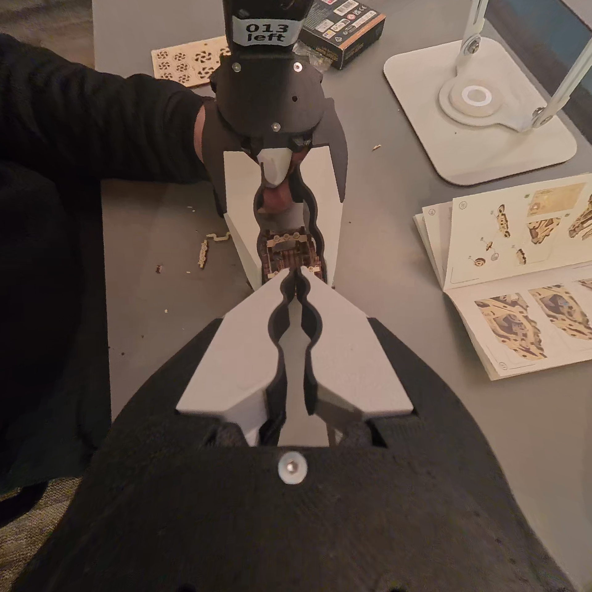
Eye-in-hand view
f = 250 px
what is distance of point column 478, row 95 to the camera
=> Approx. 30.7 cm.
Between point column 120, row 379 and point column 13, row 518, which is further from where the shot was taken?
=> Point column 13, row 518.
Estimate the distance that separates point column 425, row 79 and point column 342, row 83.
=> Approx. 10.8 cm.
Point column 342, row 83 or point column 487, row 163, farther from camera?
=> Point column 342, row 83.
